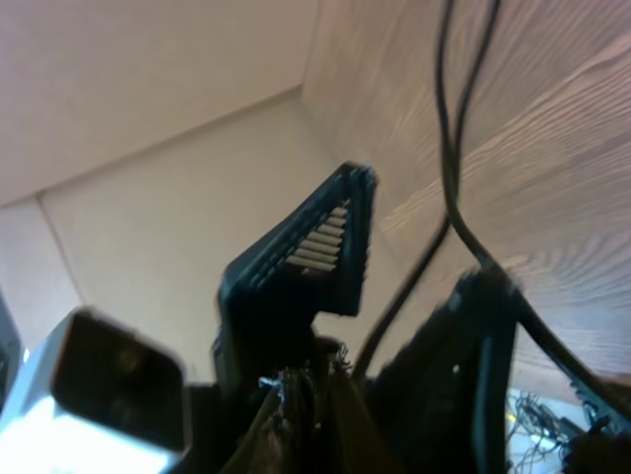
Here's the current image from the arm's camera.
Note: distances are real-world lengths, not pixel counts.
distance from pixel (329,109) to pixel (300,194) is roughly 21.6 cm
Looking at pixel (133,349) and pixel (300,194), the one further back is pixel (300,194).
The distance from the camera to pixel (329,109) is 95.2 cm.
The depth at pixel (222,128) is 104.6 cm.
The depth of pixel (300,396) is 7.7 cm.
